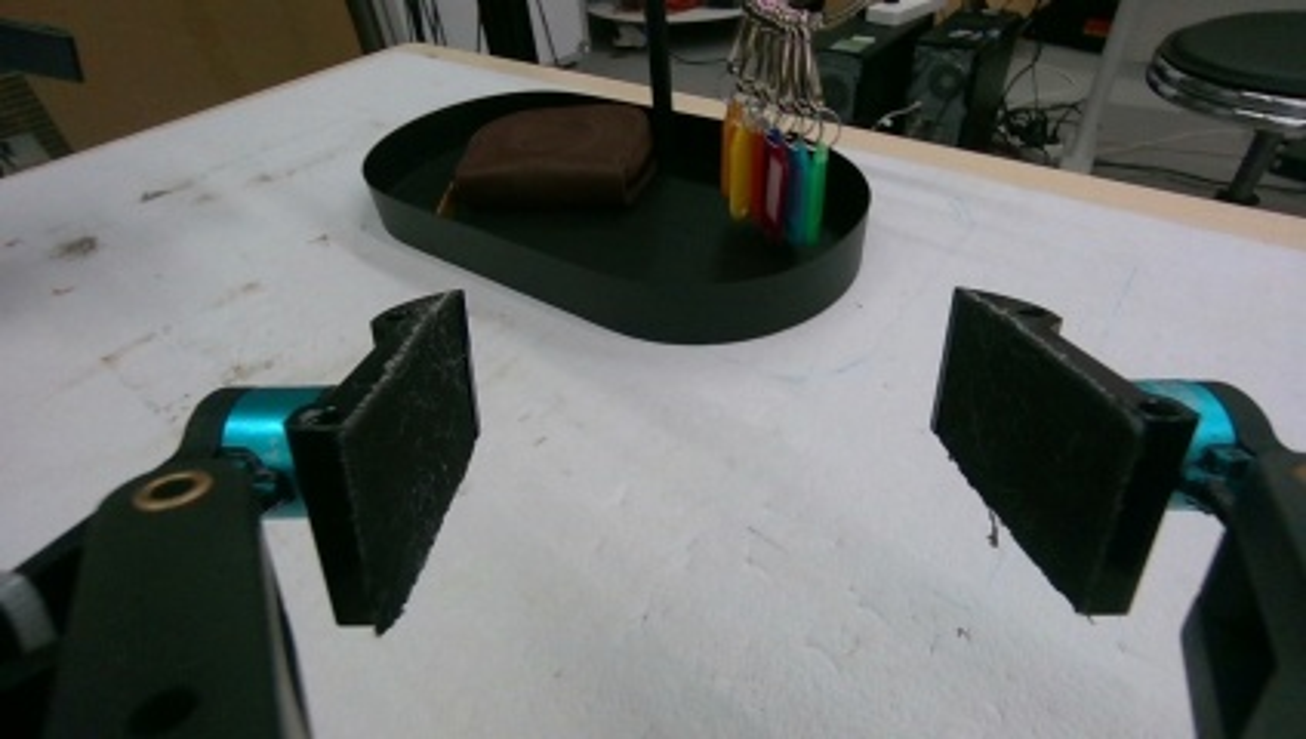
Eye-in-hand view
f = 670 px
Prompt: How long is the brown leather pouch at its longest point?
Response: Measured end to end, the brown leather pouch is approximately 108 millimetres.

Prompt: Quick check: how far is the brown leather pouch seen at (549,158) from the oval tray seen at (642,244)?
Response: The distance of the brown leather pouch seen at (549,158) from the oval tray seen at (642,244) is about 77 millimetres.

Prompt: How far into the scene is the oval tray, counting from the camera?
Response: The depth of the oval tray is 340 millimetres.

